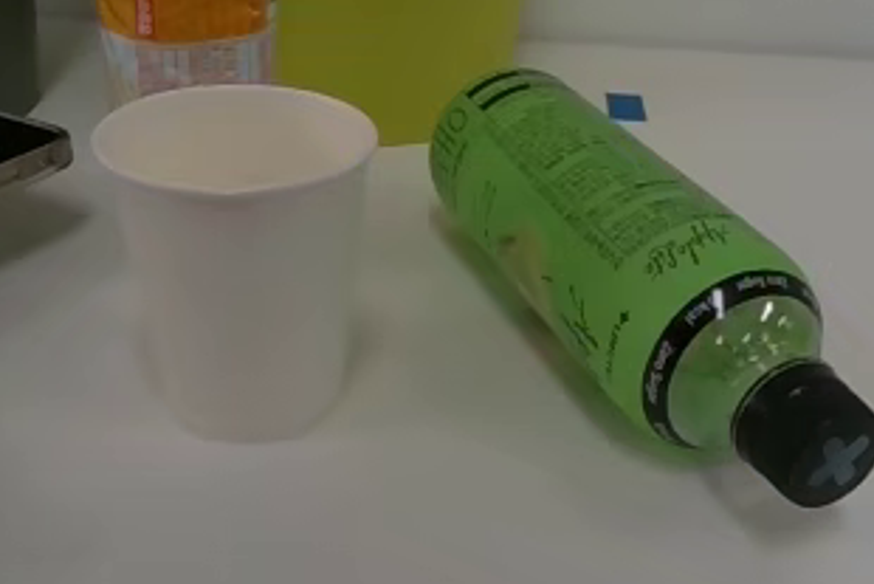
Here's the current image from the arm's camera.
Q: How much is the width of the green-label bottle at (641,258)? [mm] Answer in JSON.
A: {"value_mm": 62}
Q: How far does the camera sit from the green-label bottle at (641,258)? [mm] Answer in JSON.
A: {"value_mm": 296}
